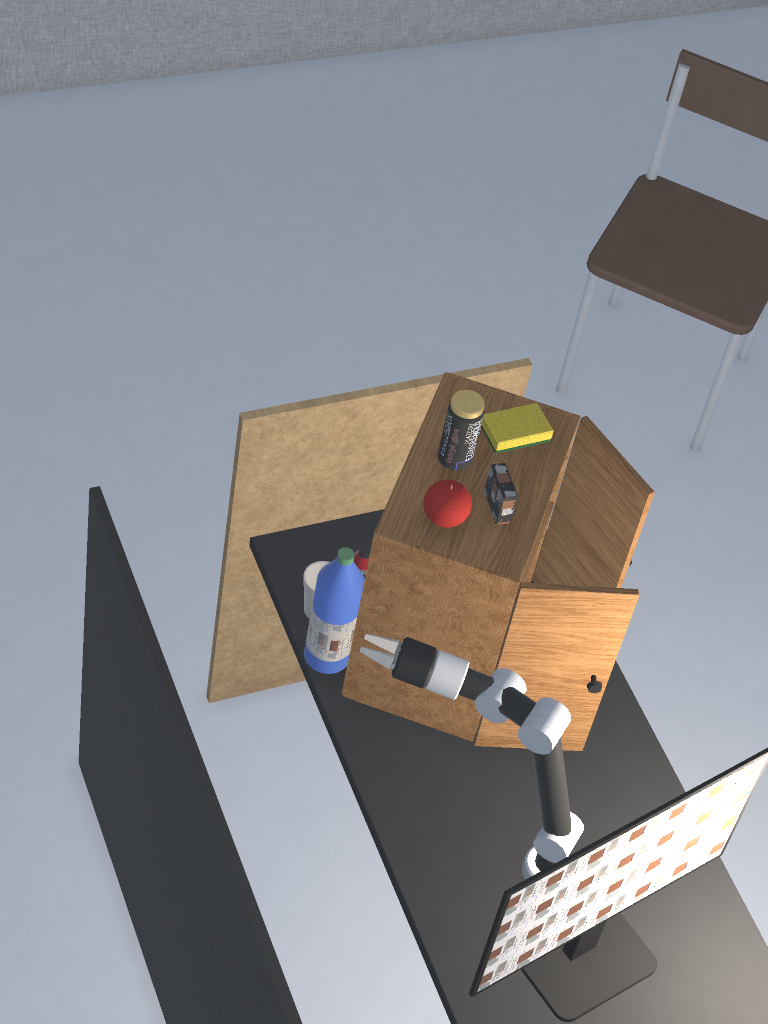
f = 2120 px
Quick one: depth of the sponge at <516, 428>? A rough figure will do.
12 feet
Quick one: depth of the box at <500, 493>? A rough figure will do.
12 feet
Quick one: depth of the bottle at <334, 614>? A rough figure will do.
13 feet
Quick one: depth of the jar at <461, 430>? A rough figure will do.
12 feet
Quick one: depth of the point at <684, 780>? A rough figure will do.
16 feet
